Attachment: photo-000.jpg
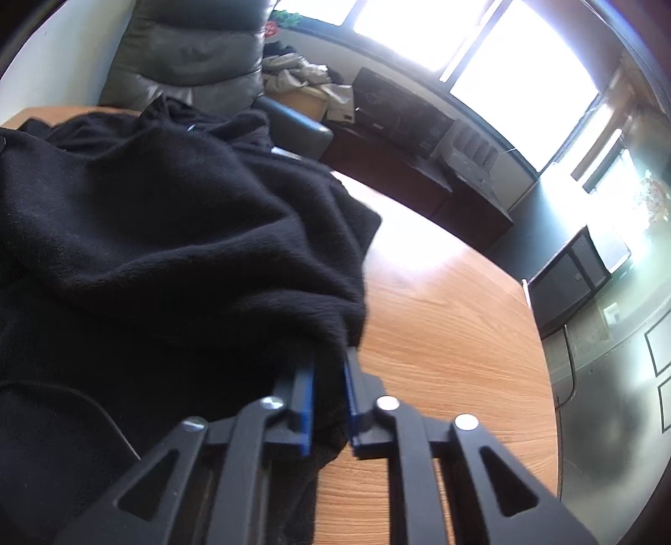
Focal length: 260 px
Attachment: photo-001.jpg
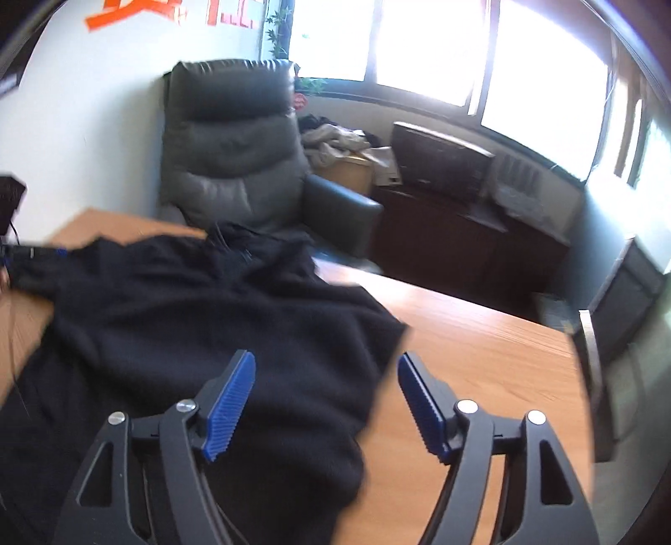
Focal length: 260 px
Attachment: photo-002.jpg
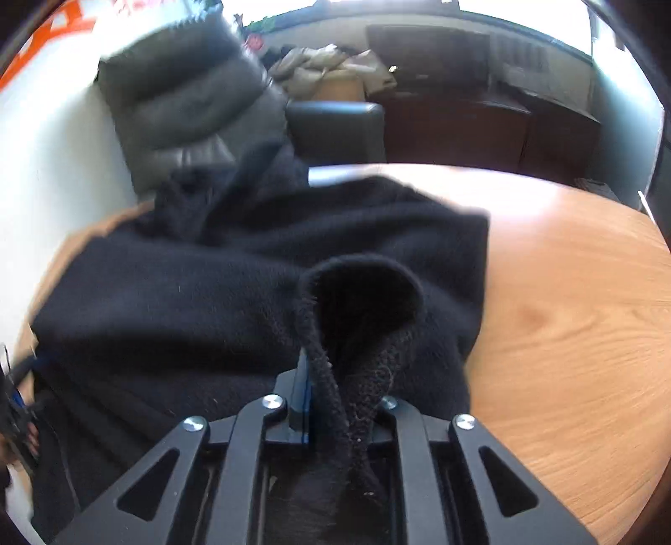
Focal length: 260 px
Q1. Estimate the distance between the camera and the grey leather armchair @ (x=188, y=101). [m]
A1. roughly 0.618 meters

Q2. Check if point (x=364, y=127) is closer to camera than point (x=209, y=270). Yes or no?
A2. no

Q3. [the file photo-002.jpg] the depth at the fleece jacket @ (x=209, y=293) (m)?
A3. roughly 0.173 meters

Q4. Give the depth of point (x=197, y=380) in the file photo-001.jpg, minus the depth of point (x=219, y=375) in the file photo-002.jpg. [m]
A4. 0.116 meters

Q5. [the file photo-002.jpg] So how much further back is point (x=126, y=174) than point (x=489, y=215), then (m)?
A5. roughly 0.514 meters

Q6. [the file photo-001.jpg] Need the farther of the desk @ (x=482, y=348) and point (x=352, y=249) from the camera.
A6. point (x=352, y=249)

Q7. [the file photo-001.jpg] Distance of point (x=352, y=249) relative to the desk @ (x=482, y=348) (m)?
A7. roughly 0.692 meters

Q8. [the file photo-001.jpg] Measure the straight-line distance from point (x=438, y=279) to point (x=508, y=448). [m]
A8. roughly 1.415 meters

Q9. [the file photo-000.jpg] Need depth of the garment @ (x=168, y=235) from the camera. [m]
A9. roughly 0.148 meters

